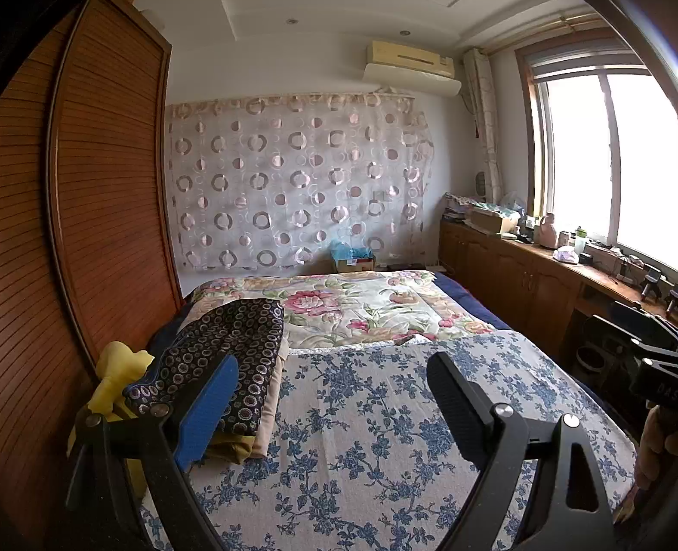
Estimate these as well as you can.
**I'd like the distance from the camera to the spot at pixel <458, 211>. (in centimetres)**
206.3 cm

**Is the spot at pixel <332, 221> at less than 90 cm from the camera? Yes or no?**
no

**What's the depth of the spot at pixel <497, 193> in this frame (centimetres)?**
187.8 cm

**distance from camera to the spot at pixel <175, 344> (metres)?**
0.339 m

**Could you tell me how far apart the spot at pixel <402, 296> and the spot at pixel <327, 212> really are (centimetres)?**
107.0 cm

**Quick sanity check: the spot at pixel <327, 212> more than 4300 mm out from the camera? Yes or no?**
no

